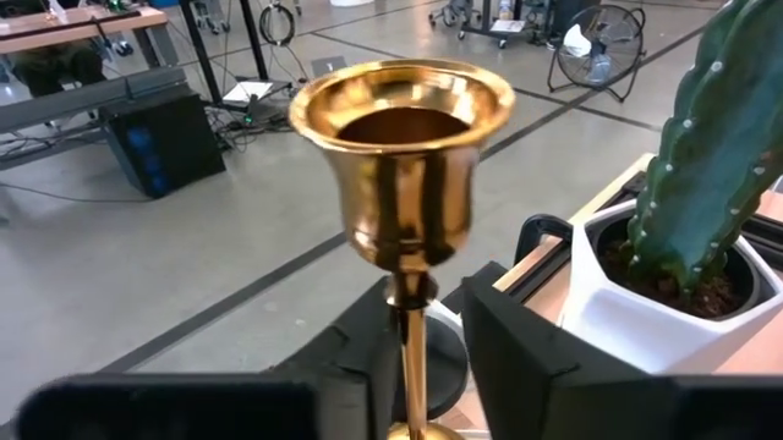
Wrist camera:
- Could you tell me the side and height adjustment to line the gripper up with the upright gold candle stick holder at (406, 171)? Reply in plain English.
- Needs 0.8 centimetres to the left and 4.1 centimetres up to point at the upright gold candle stick holder at (406, 171).
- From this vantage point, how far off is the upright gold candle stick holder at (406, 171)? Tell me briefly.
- Roughly 6.6 centimetres.
